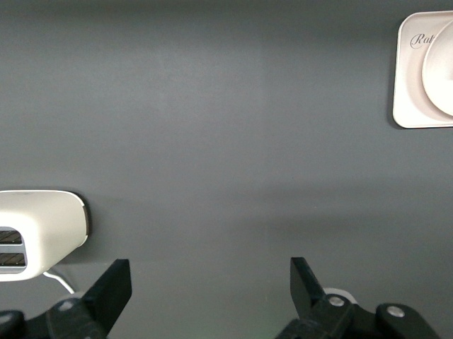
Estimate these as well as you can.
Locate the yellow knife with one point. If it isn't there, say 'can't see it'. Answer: can't see it
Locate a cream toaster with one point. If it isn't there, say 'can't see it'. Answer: x=42, y=225
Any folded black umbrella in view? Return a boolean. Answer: False
